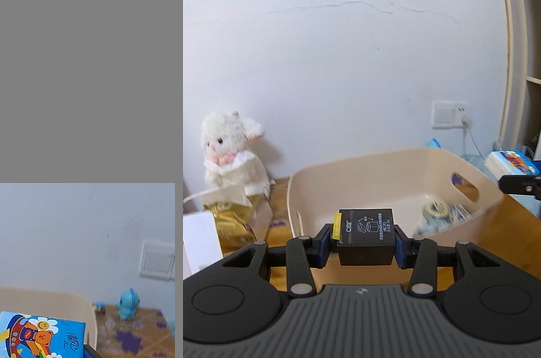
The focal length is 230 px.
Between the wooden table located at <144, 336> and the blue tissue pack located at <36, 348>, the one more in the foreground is the blue tissue pack.
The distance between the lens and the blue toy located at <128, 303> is 52.4 cm.
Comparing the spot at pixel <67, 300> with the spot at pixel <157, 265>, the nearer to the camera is the spot at pixel <67, 300>.
